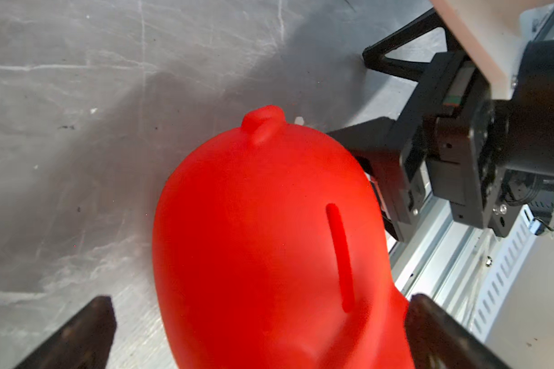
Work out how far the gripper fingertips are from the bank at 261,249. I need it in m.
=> About 0.019 m straight-line.
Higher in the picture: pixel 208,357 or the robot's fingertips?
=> In the picture, the robot's fingertips appear higher than pixel 208,357.
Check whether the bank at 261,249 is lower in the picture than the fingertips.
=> No.
